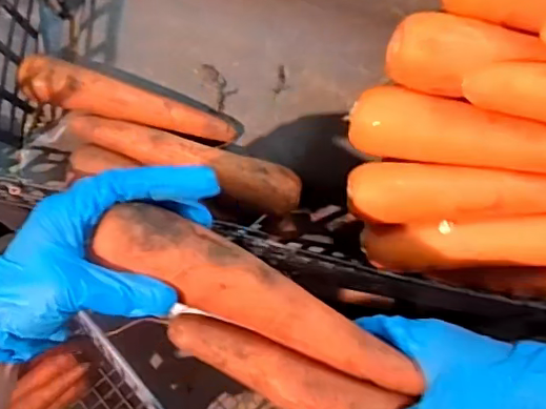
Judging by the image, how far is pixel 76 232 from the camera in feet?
1.02

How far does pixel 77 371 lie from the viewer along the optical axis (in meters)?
0.80

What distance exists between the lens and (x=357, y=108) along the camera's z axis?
474 millimetres

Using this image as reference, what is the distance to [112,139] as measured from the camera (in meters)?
0.49

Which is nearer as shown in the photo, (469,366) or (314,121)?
(469,366)

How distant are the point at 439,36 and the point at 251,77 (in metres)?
0.15

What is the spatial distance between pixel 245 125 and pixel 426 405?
28.6cm

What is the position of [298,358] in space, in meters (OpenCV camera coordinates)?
(0.013, 0.092, 0.351)

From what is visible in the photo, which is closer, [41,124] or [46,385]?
[41,124]

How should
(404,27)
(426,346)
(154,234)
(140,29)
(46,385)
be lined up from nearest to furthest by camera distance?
(154,234), (426,346), (404,27), (140,29), (46,385)

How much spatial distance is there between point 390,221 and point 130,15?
27.6cm

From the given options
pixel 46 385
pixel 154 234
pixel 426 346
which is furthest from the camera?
pixel 46 385

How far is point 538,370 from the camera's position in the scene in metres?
0.34

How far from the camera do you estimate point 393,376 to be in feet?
1.15

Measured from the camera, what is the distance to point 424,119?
18.10 inches

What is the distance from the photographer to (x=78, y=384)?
806mm

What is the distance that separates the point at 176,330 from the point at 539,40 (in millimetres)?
307

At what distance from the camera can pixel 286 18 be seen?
0.52 m

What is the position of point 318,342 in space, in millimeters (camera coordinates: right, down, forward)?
(24, 80, 340)

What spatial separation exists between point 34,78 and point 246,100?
182mm

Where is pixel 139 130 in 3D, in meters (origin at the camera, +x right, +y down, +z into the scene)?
(-0.115, -0.062, 0.491)

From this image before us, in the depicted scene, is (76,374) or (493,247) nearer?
(493,247)

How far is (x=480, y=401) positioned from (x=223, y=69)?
0.33 m
